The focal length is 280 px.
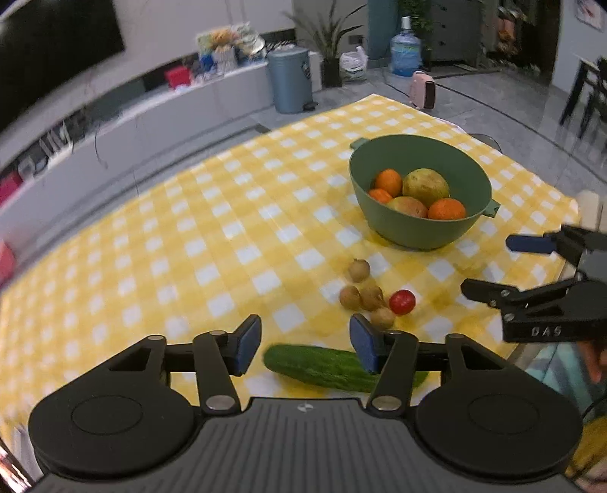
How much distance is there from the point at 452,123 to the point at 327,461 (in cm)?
180.3

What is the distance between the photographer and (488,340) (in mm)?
265

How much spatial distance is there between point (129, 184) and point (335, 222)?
1.430m

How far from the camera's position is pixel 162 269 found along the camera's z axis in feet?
1.216

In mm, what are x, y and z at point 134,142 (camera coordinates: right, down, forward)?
(-973, -647, 1324)

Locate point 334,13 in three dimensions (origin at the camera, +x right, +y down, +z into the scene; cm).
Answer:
(23.4, -181.8, 153.5)

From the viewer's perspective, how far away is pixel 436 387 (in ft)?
0.794

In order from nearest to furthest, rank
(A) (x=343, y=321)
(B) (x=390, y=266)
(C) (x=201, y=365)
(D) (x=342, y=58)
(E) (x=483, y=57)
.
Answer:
1. (C) (x=201, y=365)
2. (A) (x=343, y=321)
3. (B) (x=390, y=266)
4. (D) (x=342, y=58)
5. (E) (x=483, y=57)

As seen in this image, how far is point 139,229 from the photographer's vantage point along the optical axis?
43.2 cm

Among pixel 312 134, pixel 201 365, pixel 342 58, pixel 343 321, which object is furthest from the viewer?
pixel 342 58

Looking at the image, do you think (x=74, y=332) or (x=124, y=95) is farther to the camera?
(x=124, y=95)

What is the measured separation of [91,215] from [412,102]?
2057 mm

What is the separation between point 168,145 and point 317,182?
142.3 cm

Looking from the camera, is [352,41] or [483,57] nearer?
[352,41]

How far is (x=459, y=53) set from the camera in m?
2.147

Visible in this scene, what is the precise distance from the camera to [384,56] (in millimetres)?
2116

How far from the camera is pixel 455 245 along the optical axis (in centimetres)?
34.9

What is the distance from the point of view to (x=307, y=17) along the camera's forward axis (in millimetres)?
1522

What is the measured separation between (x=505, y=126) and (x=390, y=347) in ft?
6.716

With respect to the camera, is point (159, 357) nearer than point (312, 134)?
Yes

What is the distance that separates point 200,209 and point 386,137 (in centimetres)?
31.7

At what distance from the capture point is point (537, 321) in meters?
0.131

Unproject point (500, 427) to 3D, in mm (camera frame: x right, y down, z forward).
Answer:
(44, 39, 42)
